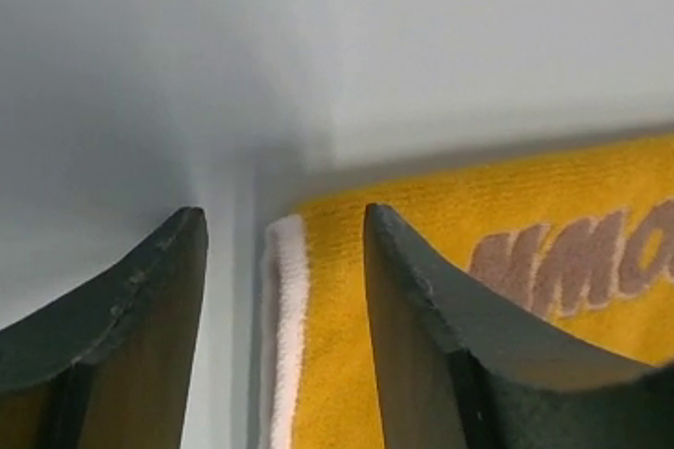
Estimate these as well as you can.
> Would you say the cloth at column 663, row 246 is left or right of the gripper?
right
> Report the distance the cloth lies ahead of the fingertips along the gripper's heading. (Unit: inches)
about 1.7 inches
